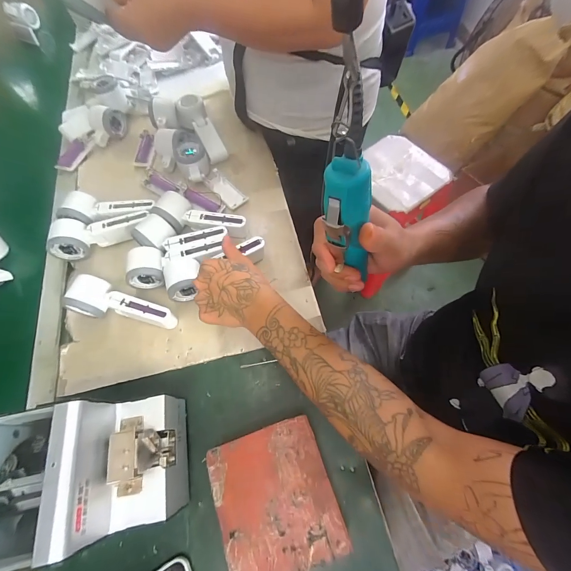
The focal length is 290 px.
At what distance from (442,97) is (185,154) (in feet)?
4.276

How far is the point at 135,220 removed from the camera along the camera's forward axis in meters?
0.504

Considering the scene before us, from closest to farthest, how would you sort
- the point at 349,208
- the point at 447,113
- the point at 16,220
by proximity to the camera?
the point at 349,208 → the point at 447,113 → the point at 16,220

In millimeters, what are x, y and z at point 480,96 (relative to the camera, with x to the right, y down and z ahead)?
(778, -755, 1155)

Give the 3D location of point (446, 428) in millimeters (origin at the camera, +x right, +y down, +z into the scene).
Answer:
(158, 141, 284)

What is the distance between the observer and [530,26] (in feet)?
3.336

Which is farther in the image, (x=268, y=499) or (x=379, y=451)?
(x=268, y=499)

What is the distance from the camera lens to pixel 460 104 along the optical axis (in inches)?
48.43

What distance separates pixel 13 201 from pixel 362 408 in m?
2.174

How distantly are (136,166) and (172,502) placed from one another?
59.8cm

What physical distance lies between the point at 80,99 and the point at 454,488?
104.0 cm

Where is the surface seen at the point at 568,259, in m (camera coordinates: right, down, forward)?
(0.356, -0.033, 0.363)

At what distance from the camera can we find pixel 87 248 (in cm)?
50.2

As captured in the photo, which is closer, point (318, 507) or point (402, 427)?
point (402, 427)

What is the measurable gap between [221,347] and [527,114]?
5.410 feet

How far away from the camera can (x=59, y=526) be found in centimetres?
23.6

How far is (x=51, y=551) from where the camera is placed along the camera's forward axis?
0.228 meters

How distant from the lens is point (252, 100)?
0.550 metres

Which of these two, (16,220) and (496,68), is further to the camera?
(16,220)

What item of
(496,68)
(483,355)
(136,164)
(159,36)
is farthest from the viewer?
(496,68)

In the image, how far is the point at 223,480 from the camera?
335 mm

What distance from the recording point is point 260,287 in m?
0.372

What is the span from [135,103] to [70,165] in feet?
0.707
